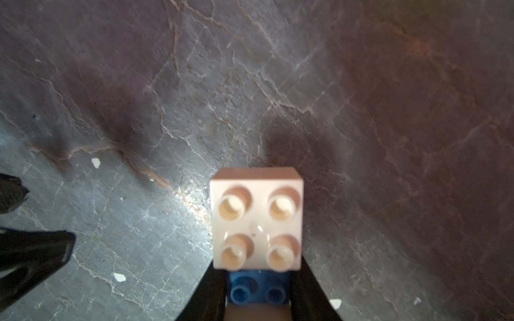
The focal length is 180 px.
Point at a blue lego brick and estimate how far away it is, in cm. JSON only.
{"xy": [254, 285], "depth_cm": 7.7}
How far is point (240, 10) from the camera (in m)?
0.105
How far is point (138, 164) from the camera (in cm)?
11.9
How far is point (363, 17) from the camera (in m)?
0.105
